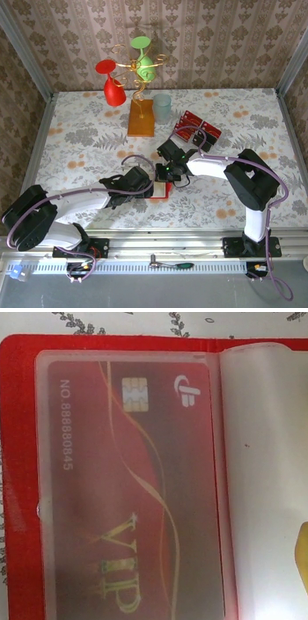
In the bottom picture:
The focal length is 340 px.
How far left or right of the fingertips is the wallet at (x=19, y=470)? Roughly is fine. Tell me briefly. It's 0.03 m left.
